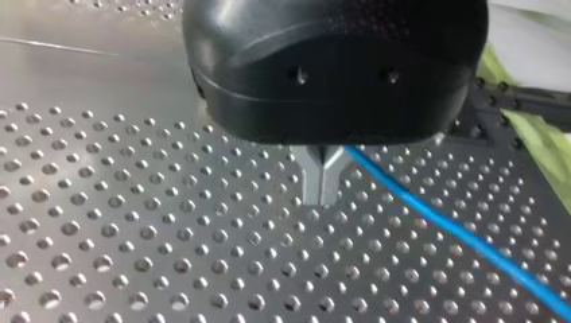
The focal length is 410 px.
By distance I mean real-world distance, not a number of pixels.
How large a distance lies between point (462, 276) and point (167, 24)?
0.317 metres

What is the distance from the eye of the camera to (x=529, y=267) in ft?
0.942

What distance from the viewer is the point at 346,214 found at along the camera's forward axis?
276mm

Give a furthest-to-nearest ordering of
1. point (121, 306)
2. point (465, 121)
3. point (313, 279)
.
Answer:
point (465, 121) → point (313, 279) → point (121, 306)

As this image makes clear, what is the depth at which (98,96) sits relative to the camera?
0.292 meters

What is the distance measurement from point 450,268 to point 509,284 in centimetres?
4.2

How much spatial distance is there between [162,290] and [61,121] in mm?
137

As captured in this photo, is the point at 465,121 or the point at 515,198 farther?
the point at 465,121

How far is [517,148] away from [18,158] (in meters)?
0.393

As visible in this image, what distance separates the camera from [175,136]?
285mm

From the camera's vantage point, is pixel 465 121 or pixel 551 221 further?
pixel 465 121

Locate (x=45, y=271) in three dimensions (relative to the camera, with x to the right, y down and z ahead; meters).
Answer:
(-0.123, 0.049, 0.206)

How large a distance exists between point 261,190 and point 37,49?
0.204 meters

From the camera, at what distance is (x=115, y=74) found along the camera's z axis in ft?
1.018

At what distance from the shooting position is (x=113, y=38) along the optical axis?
13.29 inches

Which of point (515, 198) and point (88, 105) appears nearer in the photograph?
point (88, 105)

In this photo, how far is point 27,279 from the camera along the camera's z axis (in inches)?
7.94

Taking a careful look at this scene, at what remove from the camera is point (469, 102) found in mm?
406

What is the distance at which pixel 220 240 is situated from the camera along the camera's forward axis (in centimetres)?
24.3

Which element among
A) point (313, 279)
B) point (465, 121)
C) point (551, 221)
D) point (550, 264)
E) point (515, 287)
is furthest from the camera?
point (465, 121)

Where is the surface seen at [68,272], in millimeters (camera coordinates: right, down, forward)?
(-112, 50, 208)

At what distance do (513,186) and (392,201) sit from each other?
120mm

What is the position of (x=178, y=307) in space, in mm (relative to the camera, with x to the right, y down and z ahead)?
(-57, 69, 211)
